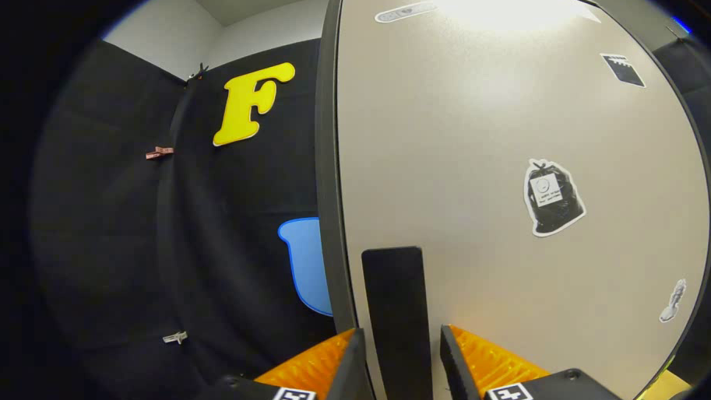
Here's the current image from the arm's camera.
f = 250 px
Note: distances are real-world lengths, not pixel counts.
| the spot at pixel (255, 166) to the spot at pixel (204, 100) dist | 42.5 cm |
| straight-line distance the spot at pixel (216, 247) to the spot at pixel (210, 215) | 11.1 cm |
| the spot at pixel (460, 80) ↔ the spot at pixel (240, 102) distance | 77.7 cm |
